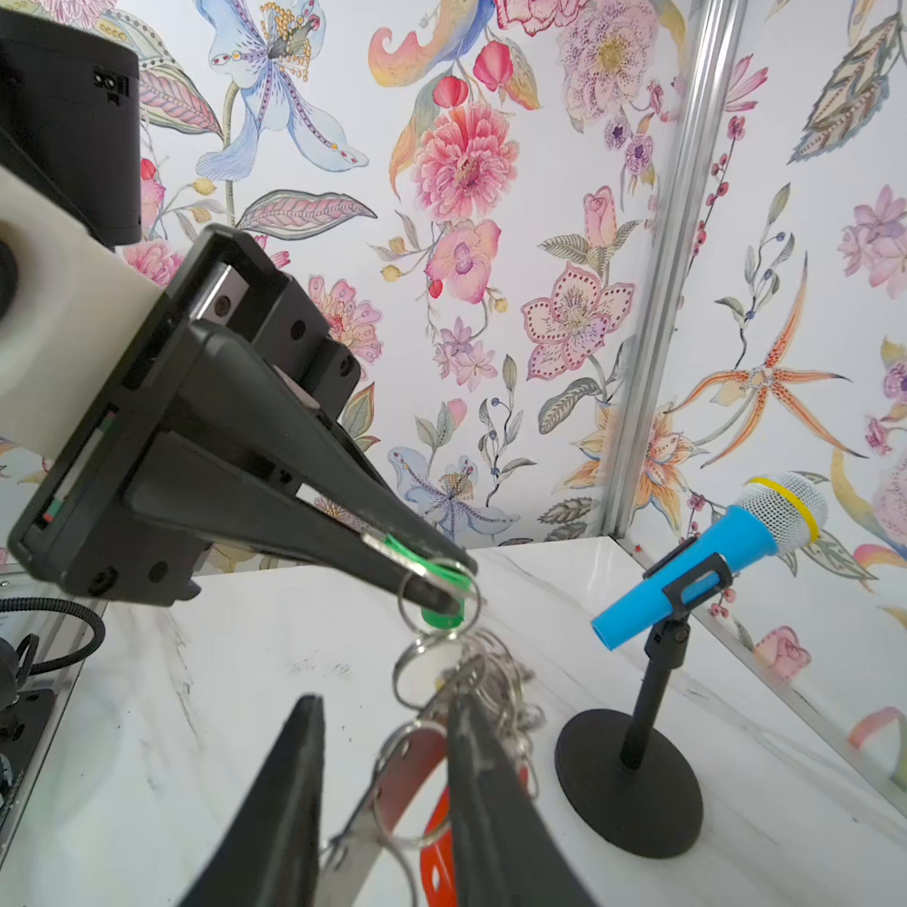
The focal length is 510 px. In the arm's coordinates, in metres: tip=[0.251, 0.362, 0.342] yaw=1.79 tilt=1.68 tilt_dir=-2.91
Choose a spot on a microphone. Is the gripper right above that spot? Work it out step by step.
Microphone: pixel (775, 518)
Where the gripper would land: below the image
Offset right in the image ≈ 0.275 m
Offset up in the image ≈ 0.231 m
Image right, in the arm's axes = (cos(yaw), sin(yaw)) = (cos(1.79), sin(1.79)) = (-0.217, 0.976)
Image up, in the arm's axes = (-sin(yaw), cos(yaw)) = (-0.976, -0.217)
Move = offset right × image right + offset up × image up = 0.275 × (-0.217, 0.976) + 0.231 × (-0.976, -0.217) = (-0.285, 0.218) m
Target = tip + move = (0.251, 0.362) + (-0.285, 0.218) = (-0.034, 0.580) m
Length of the move = √((-0.285)² + 0.218²) = 0.359 m
Lined up (within 0.02 m)? 0.359 ≥ 0.02, so no
